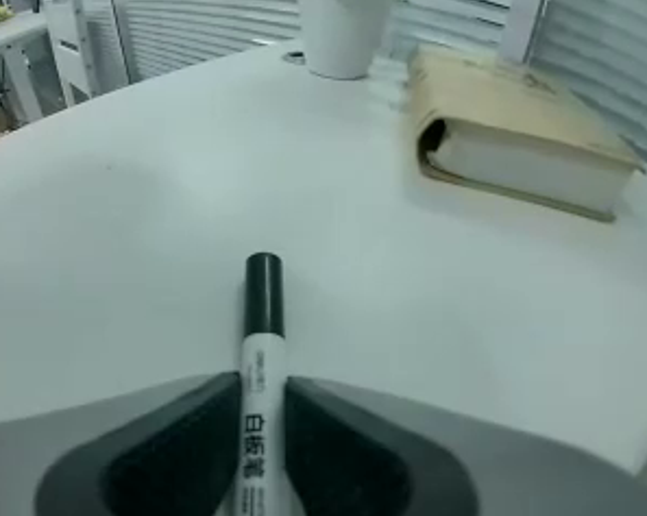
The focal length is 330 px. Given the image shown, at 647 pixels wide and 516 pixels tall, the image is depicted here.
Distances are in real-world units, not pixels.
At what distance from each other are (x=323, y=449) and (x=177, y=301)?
0.09 metres

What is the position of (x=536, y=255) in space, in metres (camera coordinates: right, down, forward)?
(0.126, 0.001, 0.181)

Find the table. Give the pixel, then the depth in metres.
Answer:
(46, 251), 0.146 metres

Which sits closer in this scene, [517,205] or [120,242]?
[120,242]

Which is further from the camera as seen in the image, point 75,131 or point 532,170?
point 75,131

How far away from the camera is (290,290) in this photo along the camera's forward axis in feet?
0.50

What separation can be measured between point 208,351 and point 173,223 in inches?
3.22

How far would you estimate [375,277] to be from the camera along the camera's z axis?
0.16 m

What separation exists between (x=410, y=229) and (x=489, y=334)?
0.229 ft

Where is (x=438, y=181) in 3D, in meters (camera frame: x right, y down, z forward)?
(0.080, -0.051, 0.220)

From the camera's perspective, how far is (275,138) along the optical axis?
0.24 m

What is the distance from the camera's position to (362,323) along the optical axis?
14.4 centimetres

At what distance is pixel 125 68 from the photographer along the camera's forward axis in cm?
84.2

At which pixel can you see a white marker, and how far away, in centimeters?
[255, 504], 9.9 centimeters

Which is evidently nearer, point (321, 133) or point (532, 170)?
point (532, 170)

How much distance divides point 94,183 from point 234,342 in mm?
156

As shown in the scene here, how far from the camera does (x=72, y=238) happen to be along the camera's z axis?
0.15 metres

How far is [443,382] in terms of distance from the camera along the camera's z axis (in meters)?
0.13

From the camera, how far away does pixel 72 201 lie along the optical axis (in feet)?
0.57
